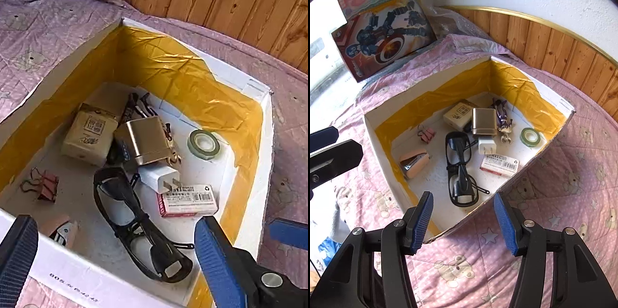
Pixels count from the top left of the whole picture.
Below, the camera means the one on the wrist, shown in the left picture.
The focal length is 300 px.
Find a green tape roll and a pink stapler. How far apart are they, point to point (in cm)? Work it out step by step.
Green tape roll: pixel (205, 143), depth ≈ 41.7 cm
Pink stapler: pixel (63, 231), depth ≈ 29.9 cm
Difference in the image plane ≈ 20.4 cm
Depth difference = 41.7 − 29.9 = 11.8 cm
Distance = √(difference in the image plane² + depth difference²) = √(20.4² + 11.8²) = 23.6 cm
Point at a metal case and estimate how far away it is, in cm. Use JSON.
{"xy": [150, 141], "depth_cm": 33.7}
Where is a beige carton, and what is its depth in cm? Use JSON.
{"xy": [90, 136], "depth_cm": 35.7}
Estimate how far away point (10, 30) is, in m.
0.504
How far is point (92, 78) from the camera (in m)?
0.396
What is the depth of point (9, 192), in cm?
30.3
